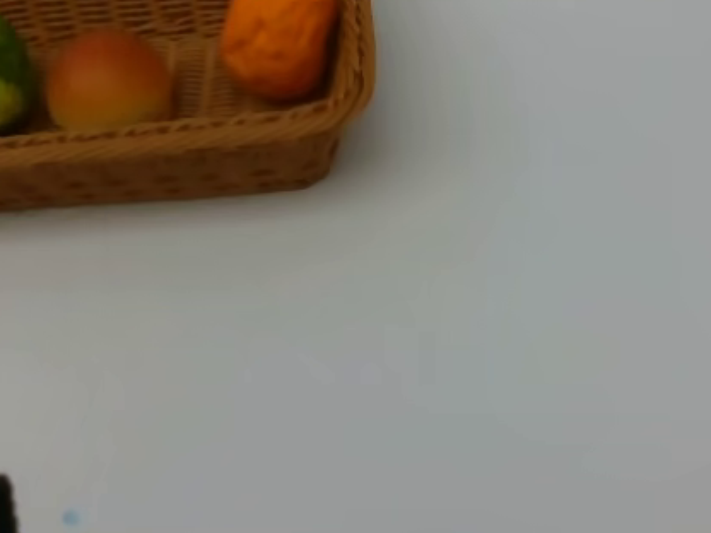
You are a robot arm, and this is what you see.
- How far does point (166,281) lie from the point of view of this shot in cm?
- 51.5 cm
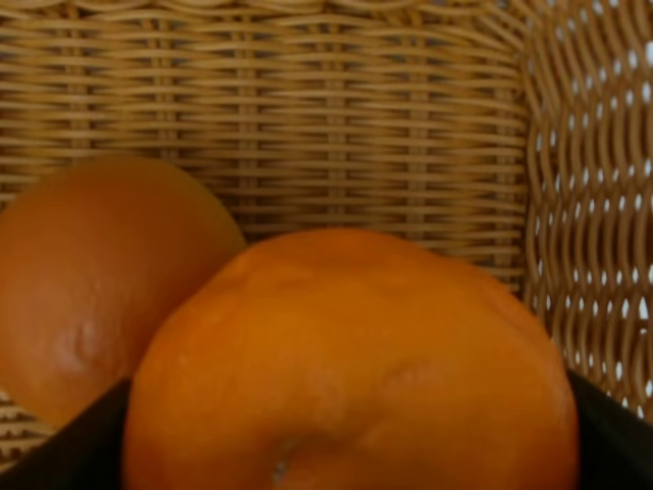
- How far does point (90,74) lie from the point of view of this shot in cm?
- 17.9 cm
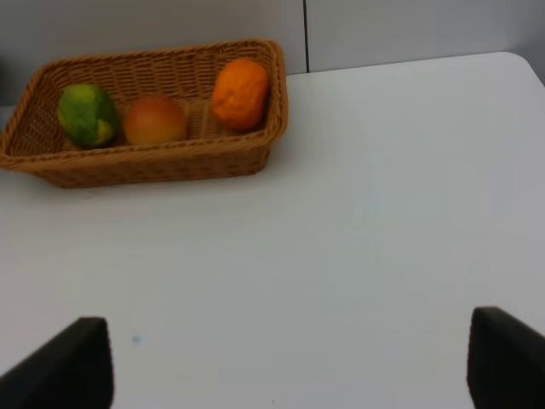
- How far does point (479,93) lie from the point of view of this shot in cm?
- 60.9 cm
